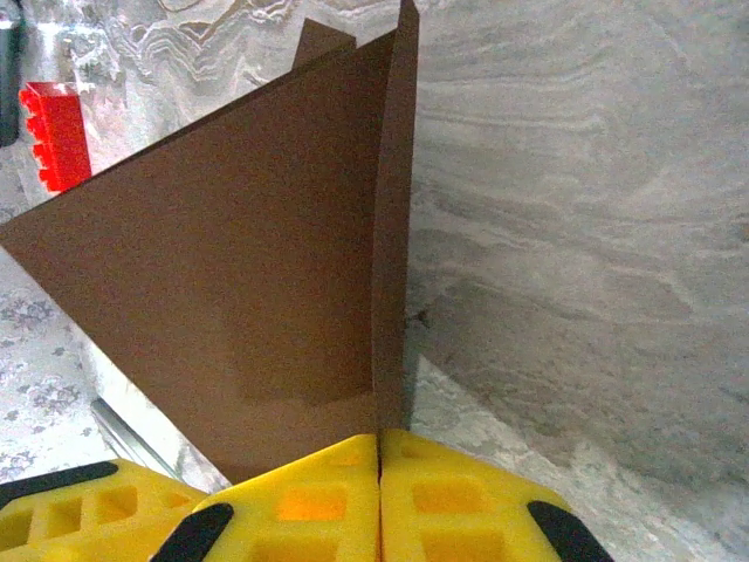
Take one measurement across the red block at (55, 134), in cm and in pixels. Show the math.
Actual size ≈ 2.9 cm
Edge pixels: (34, 140), (84, 128)
Size in the image = sqrt((84 - 34)^2 + (140 - 128)^2) = 51 px
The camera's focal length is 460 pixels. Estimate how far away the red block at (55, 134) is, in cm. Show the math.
Depth = focal length * actual size / size in the image = 460 * 2.9 / 51 = 26.2 cm
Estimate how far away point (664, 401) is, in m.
0.078
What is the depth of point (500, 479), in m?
0.070
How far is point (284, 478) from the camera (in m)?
0.072
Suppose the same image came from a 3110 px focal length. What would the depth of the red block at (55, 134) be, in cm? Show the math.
Depth = focal length * actual size / size in the image = 3110 * 2.9 / 51 = 176.8 cm
